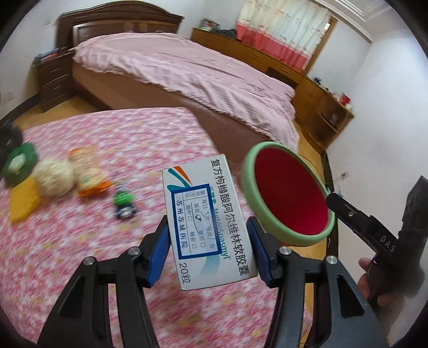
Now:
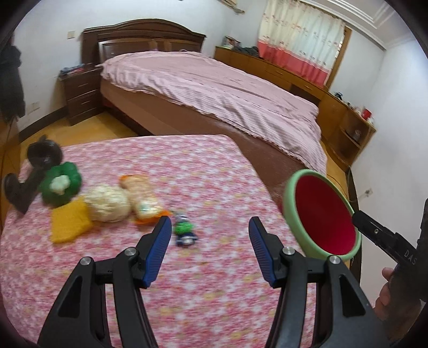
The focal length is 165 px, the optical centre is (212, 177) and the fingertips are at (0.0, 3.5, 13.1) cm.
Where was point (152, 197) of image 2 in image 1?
[94, 168]
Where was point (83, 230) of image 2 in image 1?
[33, 206]
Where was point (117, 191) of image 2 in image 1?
[62, 163]
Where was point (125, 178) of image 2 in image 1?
[73, 152]
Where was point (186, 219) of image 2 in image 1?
[126, 190]
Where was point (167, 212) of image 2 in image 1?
[108, 183]
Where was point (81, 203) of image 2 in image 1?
[31, 178]
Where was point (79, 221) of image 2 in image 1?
[30, 198]
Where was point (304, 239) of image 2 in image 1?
[264, 215]
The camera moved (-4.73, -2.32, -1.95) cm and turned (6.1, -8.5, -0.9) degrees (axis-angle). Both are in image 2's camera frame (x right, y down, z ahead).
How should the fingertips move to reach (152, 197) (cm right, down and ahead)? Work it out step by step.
Match in image 1: (94, 168)
Lens distortion: too large to triangulate
Depth ≈ 23.0 cm
Right of the camera ≈ -8.8 cm
Down from the camera ≈ 3.0 cm
From the fingertips = (right, down, depth) - fingertips = (-8.8, 3.0, 23.0) - (0.0, 3.5, 13.1) = (-8.8, -0.5, 9.9) cm
Between the fingers? no
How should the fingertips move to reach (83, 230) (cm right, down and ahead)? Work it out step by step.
Match in image 1: (33, 206)
Lens distortion: too large to triangulate
Depth ≈ 17.0 cm
Right of the camera ≈ -18.2 cm
Down from the camera ≈ 7.6 cm
From the fingertips = (right, down, depth) - fingertips = (-18.2, 7.6, 17.0) - (0.0, 3.5, 13.1) = (-18.2, 4.1, 3.9) cm
Between the fingers? no
